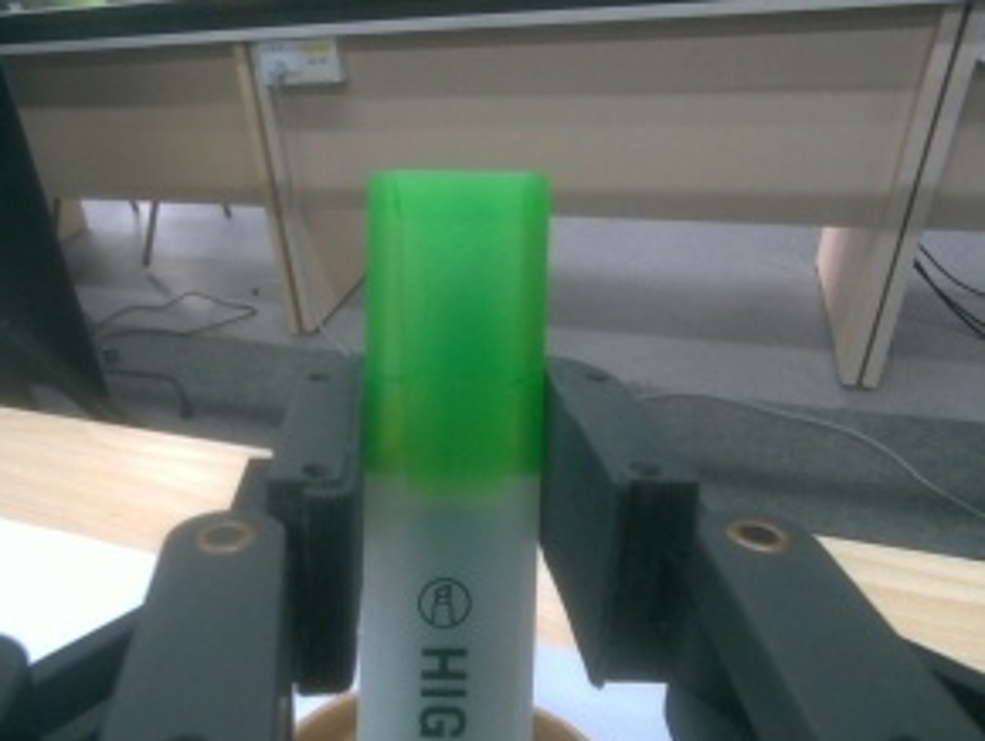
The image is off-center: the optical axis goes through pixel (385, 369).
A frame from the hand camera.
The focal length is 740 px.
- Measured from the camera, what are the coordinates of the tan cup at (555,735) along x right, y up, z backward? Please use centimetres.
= (3.6, -7.7, -15.5)
